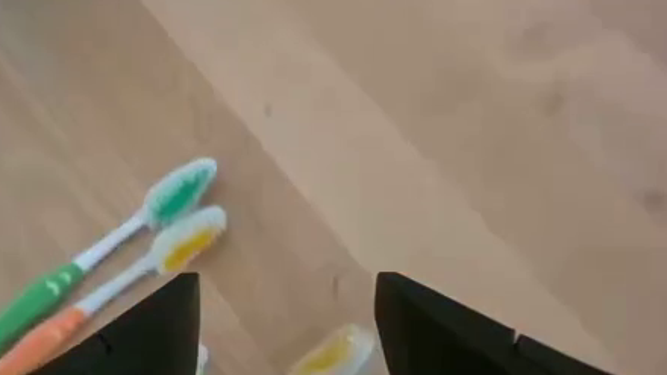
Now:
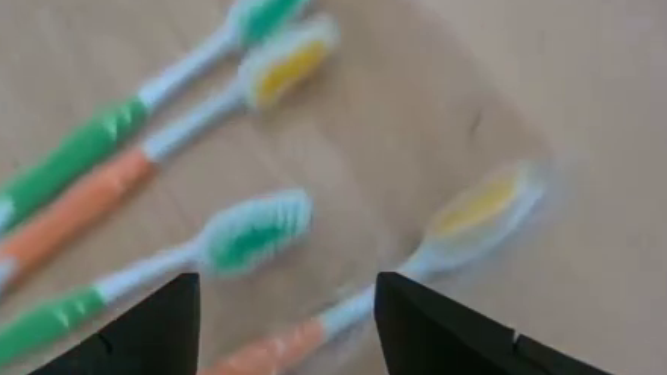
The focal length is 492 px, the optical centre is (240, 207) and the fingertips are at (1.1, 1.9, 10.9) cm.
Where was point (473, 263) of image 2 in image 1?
out of view
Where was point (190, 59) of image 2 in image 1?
[116, 233]
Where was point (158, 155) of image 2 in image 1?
[92, 310]
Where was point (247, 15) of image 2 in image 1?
[156, 202]
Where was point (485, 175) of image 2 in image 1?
[336, 330]
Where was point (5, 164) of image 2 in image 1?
out of view
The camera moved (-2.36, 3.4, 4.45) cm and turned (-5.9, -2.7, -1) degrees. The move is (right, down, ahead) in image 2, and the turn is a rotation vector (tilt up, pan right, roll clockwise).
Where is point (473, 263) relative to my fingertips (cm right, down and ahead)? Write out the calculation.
Same point in image 1: out of view, so can't triangulate
Estimated depth ≈ 12.8 cm
Right of the camera = (x - centre x) * depth / focal length = (473 - 240) * 12.8 / 492 = 6.1 cm
Down from the camera = (y - centre y) * depth / focal length = (263 - 207) * 12.8 / 492 = 1.5 cm
Offset = (right, down, depth) - fingertips = (6.1, 1.5, 12.8) - (1.1, 1.9, 10.9) = (5.0, -0.4, 1.9) cm
Between the fingers? no
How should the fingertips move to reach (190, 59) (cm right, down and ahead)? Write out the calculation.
Same point in image 1: (116, 233)
Lens distortion: small
With the camera's turn undone = (116, 233) rotated by (5.9, 2.7, 1) degrees = (140, 180)
Disparity in y = 180 - 59 = 121 px
Pixels from centre = 180 - 207 = -27 px
Depth = (focal length * move down - pixels from centre * move ahead) / disparity = (492 * 3.4 - (-27) * 4.45) / 121 = (1672.8 - (-120.15)) / 121 = 1792.95 / 121 = 14.8 cm
Right of the camera = (x - centre x) * depth / focal length = (190 - 240) * 14.8 / 492 = -1.5 cm
Down from the camera = (y - centre y) * depth / focal length = (59 - 207) * 14.8 / 492 = -4.5 cm
Offset = (right, down, depth) - fingertips = (-1.5, -4.5, 14.8) - (1.1, 1.9, 10.9) = (-2.6, -6.4, 3.9) cm
Between the fingers? no
